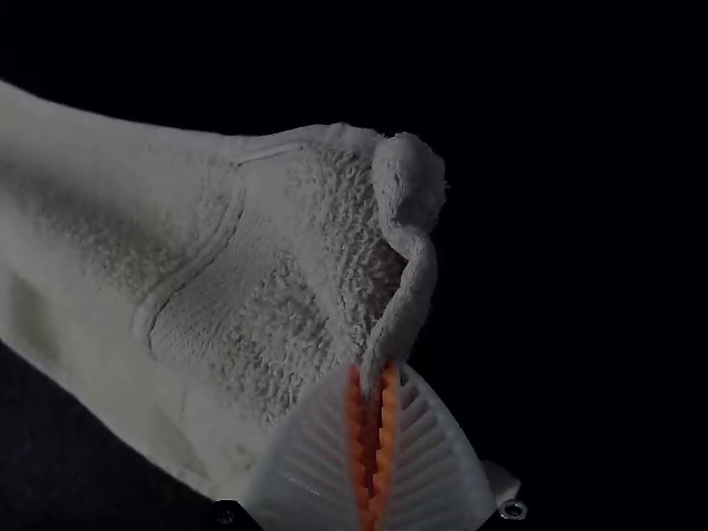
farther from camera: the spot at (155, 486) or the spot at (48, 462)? The spot at (48, 462).
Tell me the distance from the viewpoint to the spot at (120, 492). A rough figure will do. 0.27m.
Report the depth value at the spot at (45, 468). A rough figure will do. 0.30m.
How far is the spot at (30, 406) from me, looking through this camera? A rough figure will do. 0.31m.
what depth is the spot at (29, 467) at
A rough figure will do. 0.31m.
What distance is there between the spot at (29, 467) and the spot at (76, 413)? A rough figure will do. 0.07m.
